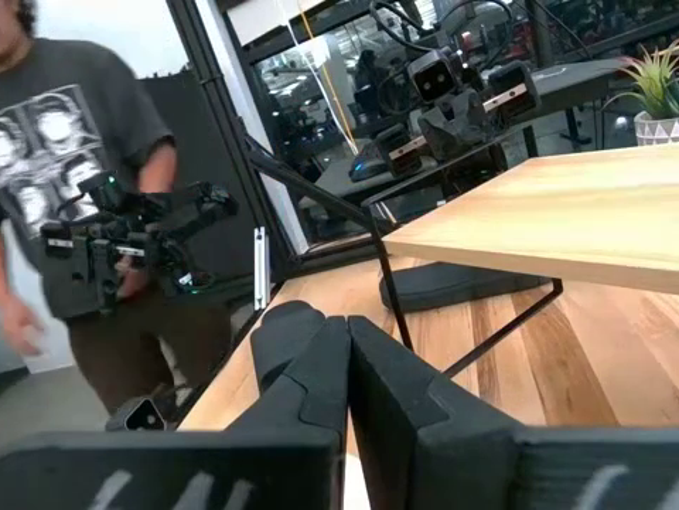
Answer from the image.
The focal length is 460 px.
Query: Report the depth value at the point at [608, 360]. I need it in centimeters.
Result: Approximately 38.8 centimeters.
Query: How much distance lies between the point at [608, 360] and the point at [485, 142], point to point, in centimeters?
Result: Approximately 26.2 centimeters.
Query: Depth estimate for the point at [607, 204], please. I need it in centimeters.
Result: Approximately 29.3 centimeters.
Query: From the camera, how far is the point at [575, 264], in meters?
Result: Approximately 0.237 meters.
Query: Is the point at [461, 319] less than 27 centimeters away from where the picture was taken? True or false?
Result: False.
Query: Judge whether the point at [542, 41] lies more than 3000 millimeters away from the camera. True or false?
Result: False.
